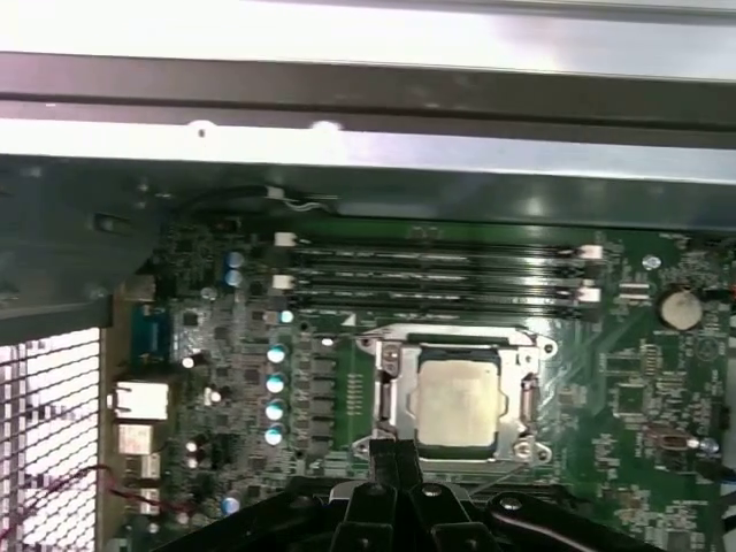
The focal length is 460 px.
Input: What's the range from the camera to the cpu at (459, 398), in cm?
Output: 22.7
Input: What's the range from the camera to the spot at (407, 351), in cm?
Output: 22.7
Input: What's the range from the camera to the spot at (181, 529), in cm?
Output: 23.5
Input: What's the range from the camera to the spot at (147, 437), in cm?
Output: 20.7
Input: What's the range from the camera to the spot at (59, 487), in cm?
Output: 17.3
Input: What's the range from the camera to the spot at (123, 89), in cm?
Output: 8.3
